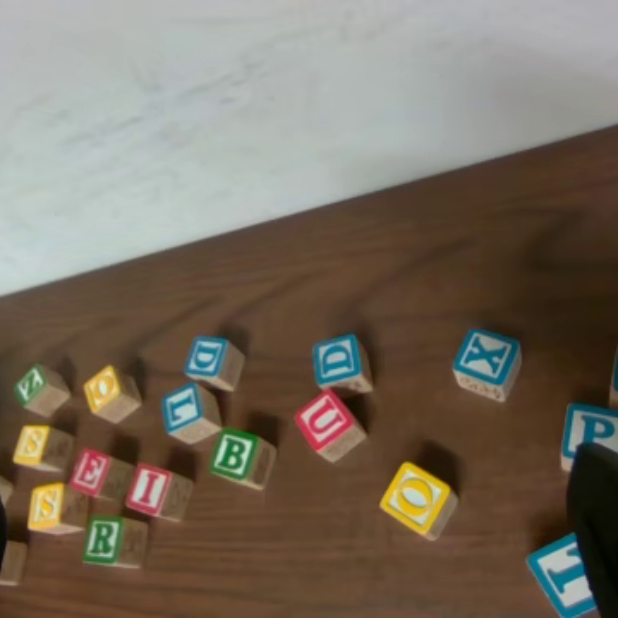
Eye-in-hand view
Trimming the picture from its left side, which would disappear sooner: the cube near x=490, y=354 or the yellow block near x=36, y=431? the yellow block
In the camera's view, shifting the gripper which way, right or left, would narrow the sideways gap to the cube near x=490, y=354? right
